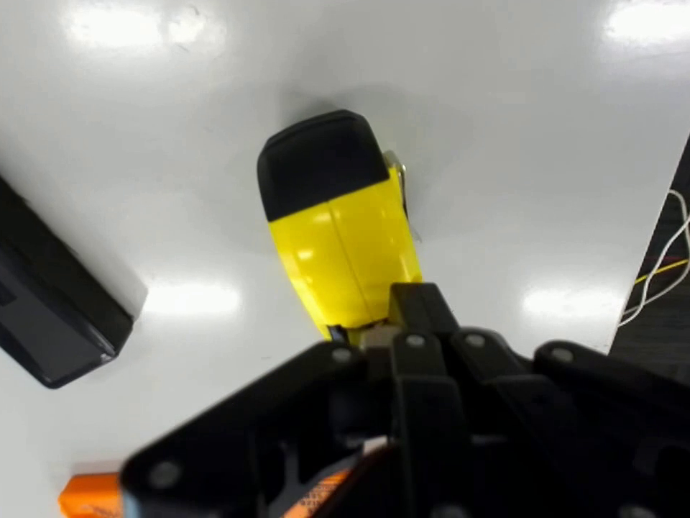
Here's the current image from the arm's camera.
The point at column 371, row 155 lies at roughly 17.9 cm from the camera.
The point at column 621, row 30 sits 21.5 cm from the camera.
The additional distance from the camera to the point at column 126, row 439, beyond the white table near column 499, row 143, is 8.2 cm.
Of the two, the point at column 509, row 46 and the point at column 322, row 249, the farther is the point at column 509, row 46.
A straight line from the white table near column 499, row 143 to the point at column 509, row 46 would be 4.0 cm long.
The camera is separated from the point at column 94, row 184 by 23.3 cm.
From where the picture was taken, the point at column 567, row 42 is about 21.6 cm away.
